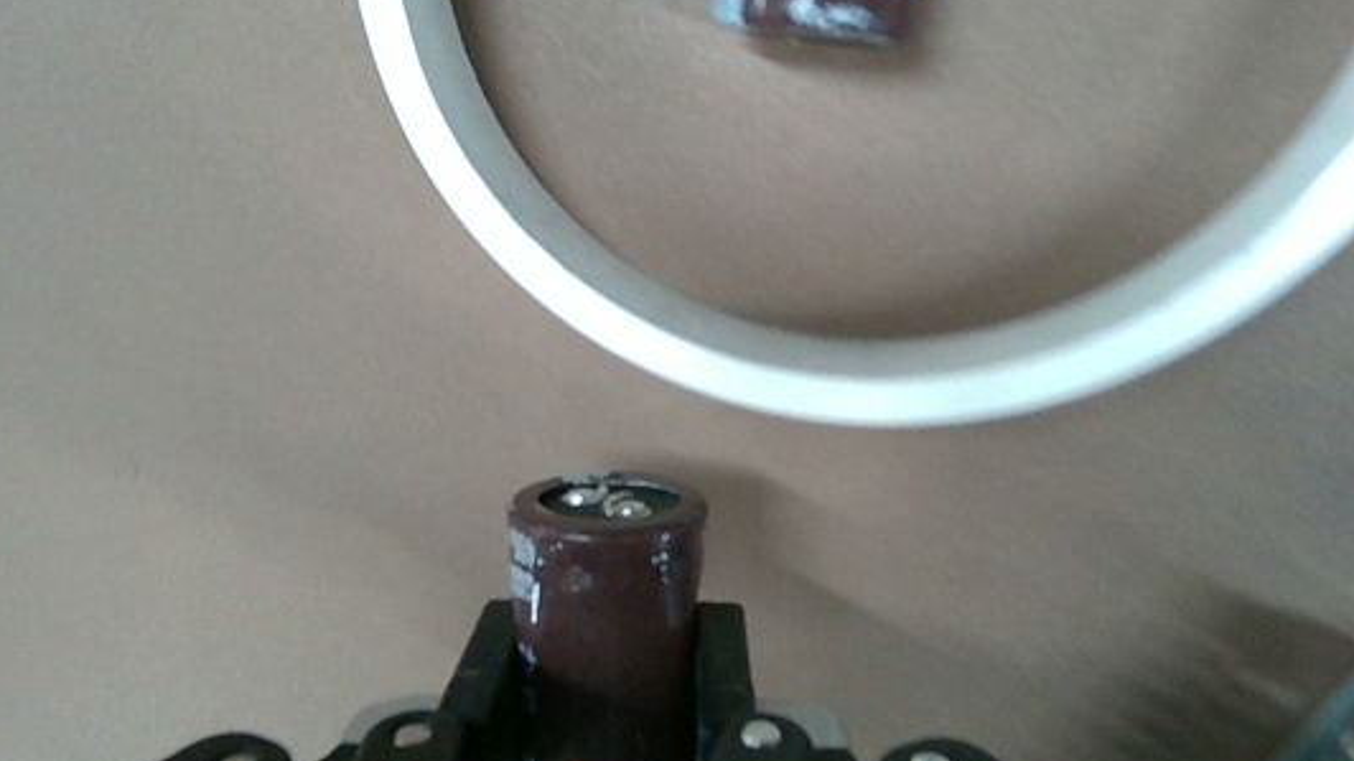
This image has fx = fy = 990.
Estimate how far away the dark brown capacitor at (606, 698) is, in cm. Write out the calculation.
Actual span ≈ 2.3 cm
Edge pixels: (525, 698), (690, 698)
Span in pixels = 690 - 525 = 165 px
Distance from the camera = focal length · actual span / span in pixels = 990 · 2.3 / 165 = 13.8 cm
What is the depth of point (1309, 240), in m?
0.13
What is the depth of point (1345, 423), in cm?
15.3
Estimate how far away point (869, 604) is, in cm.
17.7
